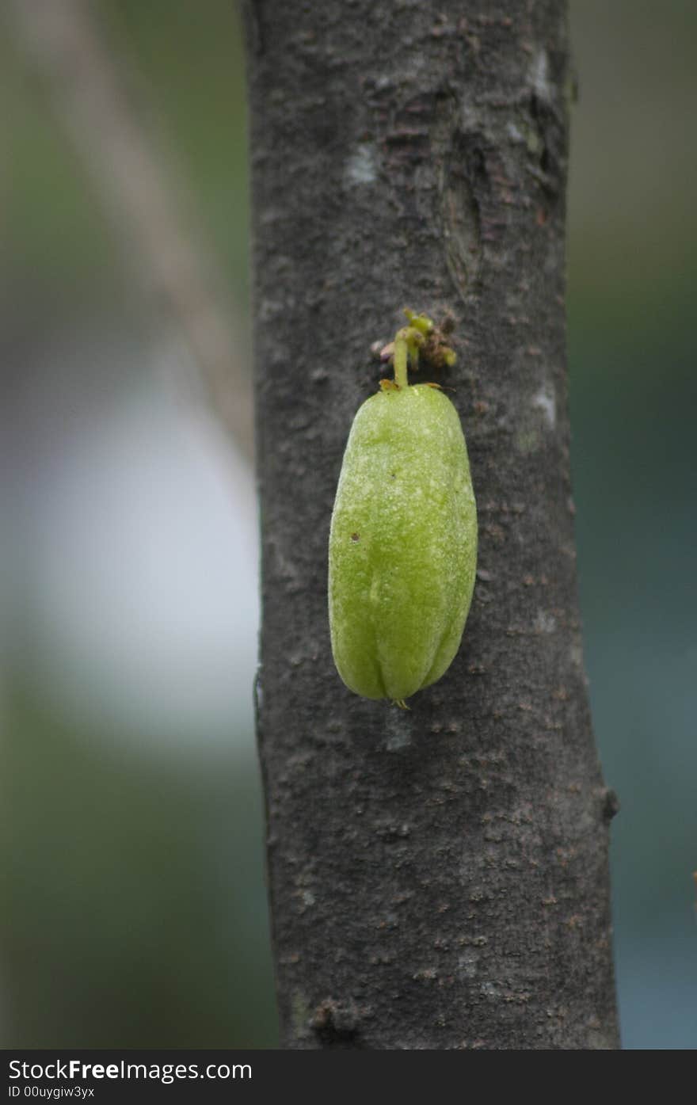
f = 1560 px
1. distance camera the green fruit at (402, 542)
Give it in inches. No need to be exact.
It's roughly 11 in from the lens.
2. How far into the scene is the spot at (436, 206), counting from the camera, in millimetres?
The camera is 301 mm from the spot at (436, 206).
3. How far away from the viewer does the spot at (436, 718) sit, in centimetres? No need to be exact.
Approximately 29 cm.
